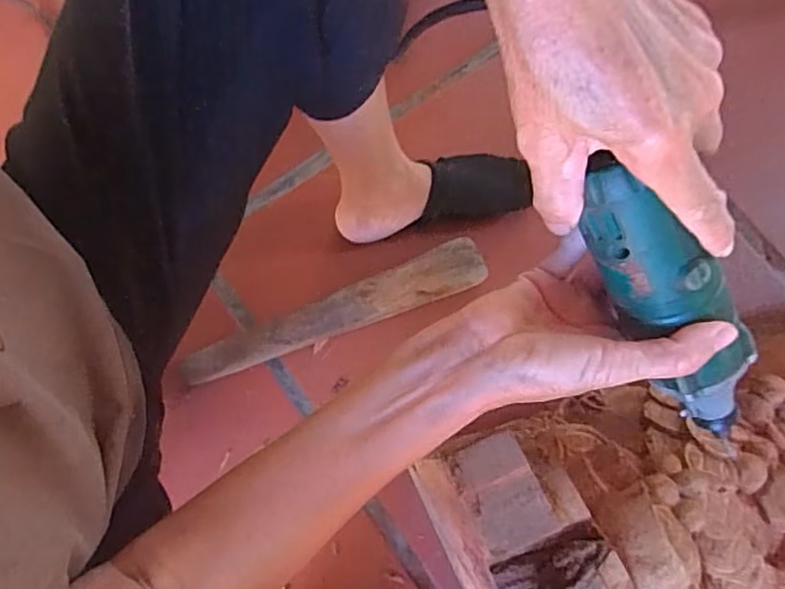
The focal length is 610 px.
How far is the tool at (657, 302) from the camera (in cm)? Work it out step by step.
Edges: (599, 154), (727, 433)
Actual size across the view ~ 15.6 cm
Size in pixels = sqrt((727 - 599)**2 + (433 - 154)**2) = 307 px
Distance from the camera = focal length * actual size / size in pixels = 610 * 15.6 / 307 = 31.0 cm
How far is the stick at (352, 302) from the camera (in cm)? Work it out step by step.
Edges: (180, 366), (482, 257)
Actual size across the view ~ 34.6 cm
Size in pixels = sqrt((482 - 180)**2 + (366 - 257)**2) = 321 px
Distance from the camera = focal length * actual size / size in pixels = 610 * 34.6 / 321 = 65.8 cm
